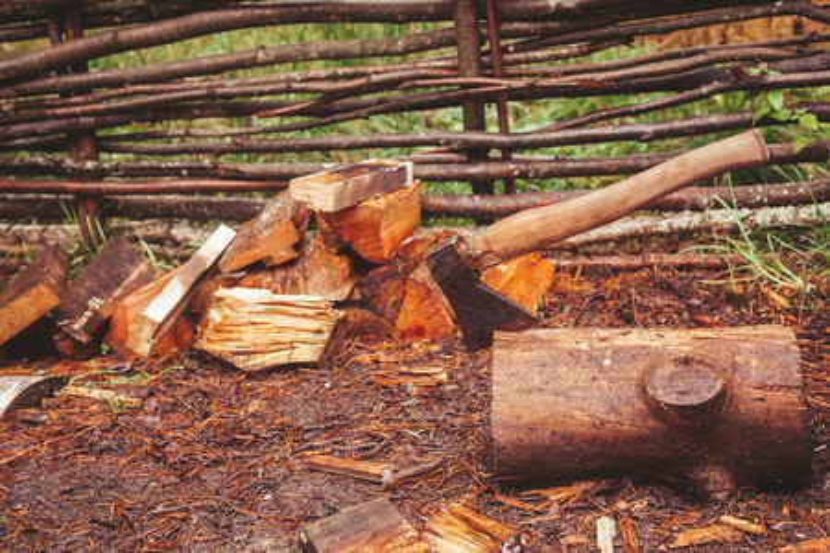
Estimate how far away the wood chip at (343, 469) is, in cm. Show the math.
Edge pixels: (301, 459), (391, 475)
Actual size ~ 26.4 cm
Size in the image = sqrt((391 - 301)**2 + (475 - 459)**2) = 91 px
Focal length ~ 690 px
Depth = focal length * actual size / size in the image = 690 * 26.4 / 91 = 200.2 cm
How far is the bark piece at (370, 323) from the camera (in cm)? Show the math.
Edge pixels: (346, 321), (392, 326)
Actual size ~ 19.7 cm
Size in the image = sqrt((392 - 346)**2 + (326 - 321)**2) = 46 px
Depth = focal length * actual size / size in the image = 690 * 19.7 / 46 = 295.5 cm
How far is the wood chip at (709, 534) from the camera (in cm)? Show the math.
Edge pixels: (668, 545), (740, 537)
Actual size ~ 17.0 cm
Size in the image = sqrt((740 - 668)**2 + (545 - 537)**2) = 72 px
Depth = focal length * actual size / size in the image = 690 * 17.0 / 72 = 162.9 cm
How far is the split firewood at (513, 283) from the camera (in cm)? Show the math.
Edge pixels: (481, 273), (539, 307)
Actual size ~ 28.3 cm
Size in the image = sqrt((539 - 481)**2 + (307 - 273)**2) = 67 px
Depth = focal length * actual size / size in the image = 690 * 28.3 / 67 = 291.4 cm
